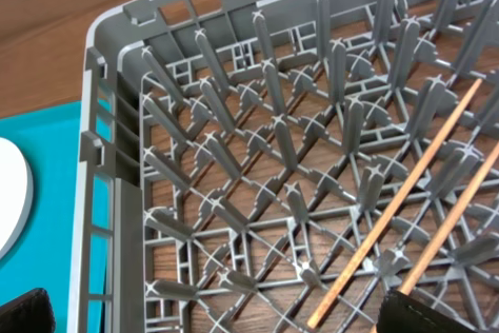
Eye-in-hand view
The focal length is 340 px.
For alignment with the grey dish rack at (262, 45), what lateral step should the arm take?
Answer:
4.5 cm to the right.
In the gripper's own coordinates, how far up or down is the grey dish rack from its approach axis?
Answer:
5.5 cm up.
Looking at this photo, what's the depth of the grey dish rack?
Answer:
32.5 cm.
